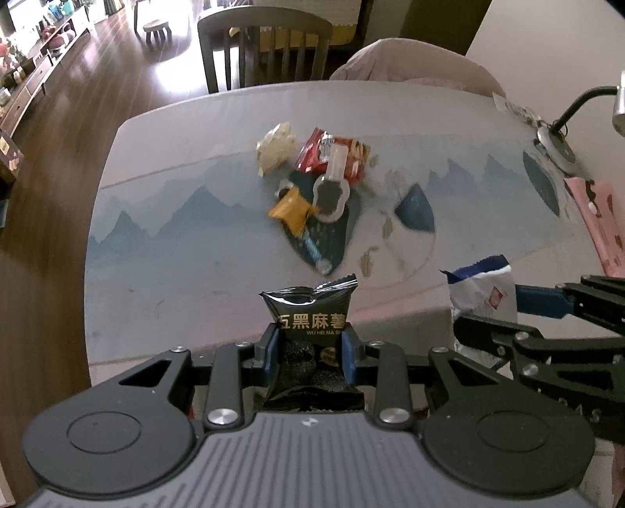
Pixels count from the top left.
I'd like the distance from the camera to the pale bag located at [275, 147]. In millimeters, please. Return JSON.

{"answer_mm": 407}

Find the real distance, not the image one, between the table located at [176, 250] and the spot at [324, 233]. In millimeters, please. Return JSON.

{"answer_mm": 209}

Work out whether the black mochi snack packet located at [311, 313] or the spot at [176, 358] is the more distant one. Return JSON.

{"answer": "black mochi snack packet located at [311, 313]"}

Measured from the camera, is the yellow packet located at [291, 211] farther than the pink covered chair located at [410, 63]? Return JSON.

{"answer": false}

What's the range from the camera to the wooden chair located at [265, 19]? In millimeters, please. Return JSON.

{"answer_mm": 699}

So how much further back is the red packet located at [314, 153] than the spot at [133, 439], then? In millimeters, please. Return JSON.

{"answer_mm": 388}

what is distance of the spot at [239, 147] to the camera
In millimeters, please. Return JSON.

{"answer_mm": 451}

